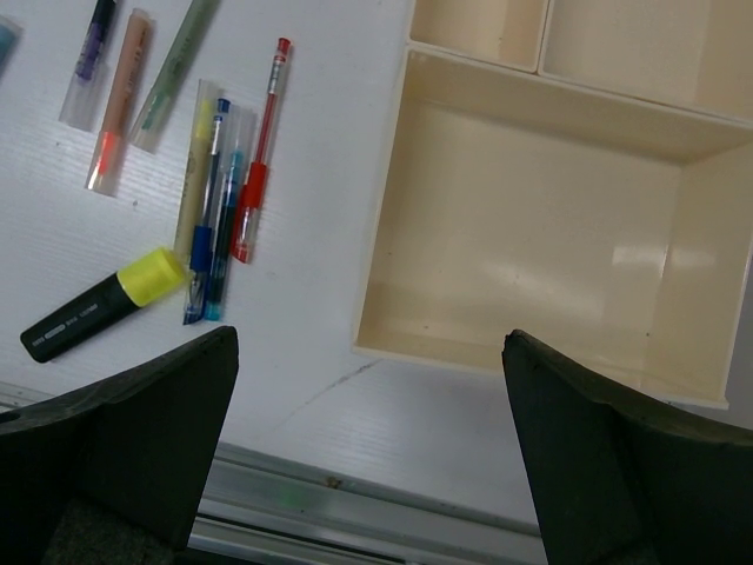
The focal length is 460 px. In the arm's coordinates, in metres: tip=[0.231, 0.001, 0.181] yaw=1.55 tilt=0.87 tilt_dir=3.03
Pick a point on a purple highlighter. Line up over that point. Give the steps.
Purple highlighter: pixel (79, 105)
Going straight down, the gripper lands at: (357, 312)
Gap right in the picture ≈ -0.177 m
Gap up in the picture ≈ 0.129 m
Picture right, in the arm's axes = (cos(yaw), sin(yaw)) = (cos(1.55), sin(1.55)) = (0.021, 1.000)
Picture up, in the arm's axes = (-sin(yaw), cos(yaw)) = (-1.000, 0.021)
Move = gap right · picture right + gap up · picture up = -0.177 · (0.021, 1.000) + 0.129 · (-1.000, 0.021) = (-0.133, -0.174) m
Target = tip + move = (0.231, 0.001) + (-0.133, -0.174) = (0.098, -0.173) m
Distance to move = √((-0.133)² + (-0.174)²) = 0.219 m
Already lined up (within 0.02 m)? 0.219 ≥ 0.02, so no
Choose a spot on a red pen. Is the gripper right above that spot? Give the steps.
Red pen: pixel (252, 194)
Going straight down, the gripper lands at: (357, 312)
Gap right in the picture ≈ -0.067 m
Gap up in the picture ≈ 0.073 m
Picture right, in the arm's axes = (cos(yaw), sin(yaw)) = (cos(1.55), sin(1.55)) = (0.021, 1.000)
Picture up, in the arm's axes = (-sin(yaw), cos(yaw)) = (-1.000, 0.021)
Move = gap right · picture right + gap up · picture up = -0.067 · (0.021, 1.000) + 0.073 · (-1.000, 0.021) = (-0.074, -0.065) m
Target = tip + move = (0.231, 0.001) + (-0.074, -0.065) = (0.157, -0.064) m
Distance to move = √((-0.074)² + (-0.065)²) = 0.098 m
Lined up (within 0.02 m)? 0.098 ≥ 0.02, so no
